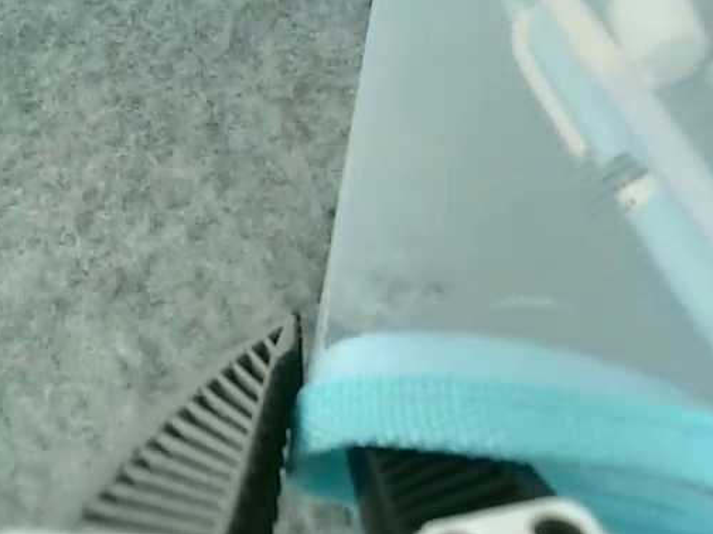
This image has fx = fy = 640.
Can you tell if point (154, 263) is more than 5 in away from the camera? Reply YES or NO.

YES

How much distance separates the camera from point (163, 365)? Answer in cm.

17.1 cm

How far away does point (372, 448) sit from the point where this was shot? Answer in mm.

95 mm

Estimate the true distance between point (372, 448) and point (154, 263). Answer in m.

0.104 m

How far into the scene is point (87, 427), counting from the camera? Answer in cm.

17.1 cm

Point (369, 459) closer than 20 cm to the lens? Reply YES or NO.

YES

